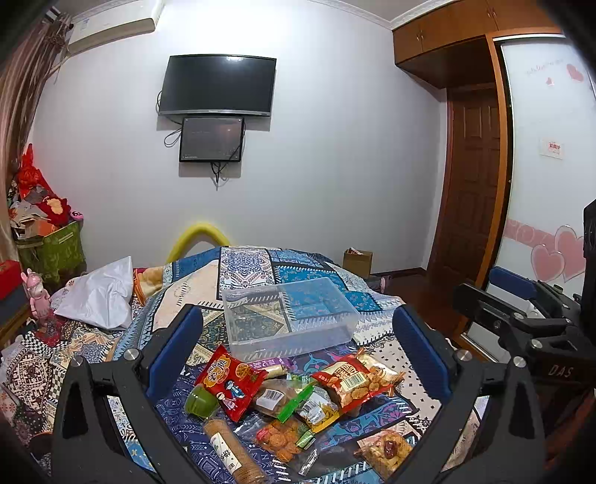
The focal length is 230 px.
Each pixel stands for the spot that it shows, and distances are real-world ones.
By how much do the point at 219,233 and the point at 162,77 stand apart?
3.872ft

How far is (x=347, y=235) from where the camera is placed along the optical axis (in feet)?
5.918

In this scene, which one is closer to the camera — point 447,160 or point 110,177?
point 110,177

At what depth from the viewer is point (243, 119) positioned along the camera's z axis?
48.70 inches

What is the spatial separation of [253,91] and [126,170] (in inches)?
38.46

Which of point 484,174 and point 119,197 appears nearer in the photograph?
point 119,197

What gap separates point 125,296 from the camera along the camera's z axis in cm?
69.5

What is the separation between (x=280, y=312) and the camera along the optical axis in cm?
52.5

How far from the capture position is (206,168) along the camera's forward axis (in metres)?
1.326

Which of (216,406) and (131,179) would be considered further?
(131,179)

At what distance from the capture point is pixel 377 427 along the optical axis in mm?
226

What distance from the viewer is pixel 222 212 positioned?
144.6cm

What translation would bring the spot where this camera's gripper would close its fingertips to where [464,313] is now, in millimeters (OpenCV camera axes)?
(98, 8, -26)

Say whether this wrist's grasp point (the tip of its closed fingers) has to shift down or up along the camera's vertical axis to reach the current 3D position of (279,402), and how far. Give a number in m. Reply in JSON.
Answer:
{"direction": "down", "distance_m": 0.171}

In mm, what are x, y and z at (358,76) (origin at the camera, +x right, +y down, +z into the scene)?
(467, -1285, 1411)

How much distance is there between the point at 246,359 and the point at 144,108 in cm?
156.9

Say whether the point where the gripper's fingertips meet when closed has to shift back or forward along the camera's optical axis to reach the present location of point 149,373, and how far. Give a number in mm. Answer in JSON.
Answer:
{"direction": "back", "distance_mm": 72}

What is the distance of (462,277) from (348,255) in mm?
1160

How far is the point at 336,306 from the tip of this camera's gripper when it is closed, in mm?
407

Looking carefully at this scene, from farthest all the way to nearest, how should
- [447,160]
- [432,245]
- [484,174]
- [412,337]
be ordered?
[432,245], [447,160], [484,174], [412,337]

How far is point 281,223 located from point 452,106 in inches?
79.81

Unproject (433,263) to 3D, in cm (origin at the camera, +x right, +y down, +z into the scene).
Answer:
(137.9, 24.0, 205.2)

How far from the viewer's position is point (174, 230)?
4.501 ft

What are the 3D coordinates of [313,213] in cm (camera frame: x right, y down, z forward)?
(11.1, -19.5, 165.2)

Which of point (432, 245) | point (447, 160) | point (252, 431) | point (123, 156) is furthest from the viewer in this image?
point (432, 245)

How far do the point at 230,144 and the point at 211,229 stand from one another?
1.834 feet

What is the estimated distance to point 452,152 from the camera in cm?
170.4
